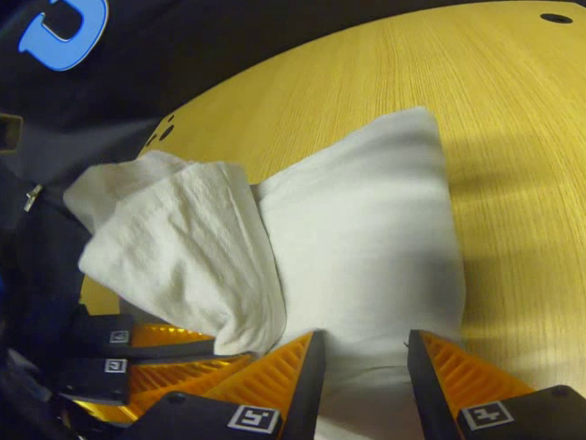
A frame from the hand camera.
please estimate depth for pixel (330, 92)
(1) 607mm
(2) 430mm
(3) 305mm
3
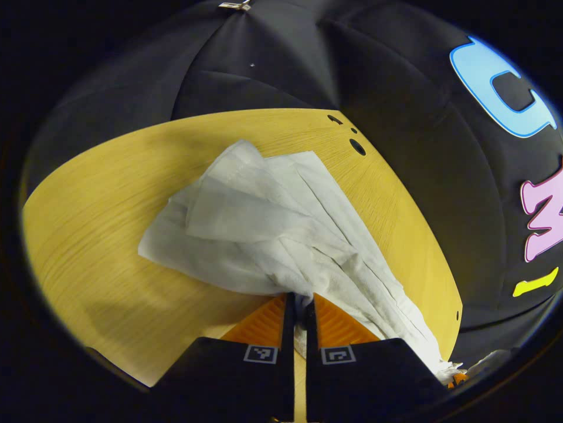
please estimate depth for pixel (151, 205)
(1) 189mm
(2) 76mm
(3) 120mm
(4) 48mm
3
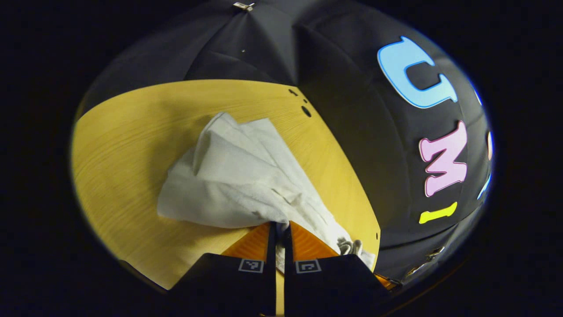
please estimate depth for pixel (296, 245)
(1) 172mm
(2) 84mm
2
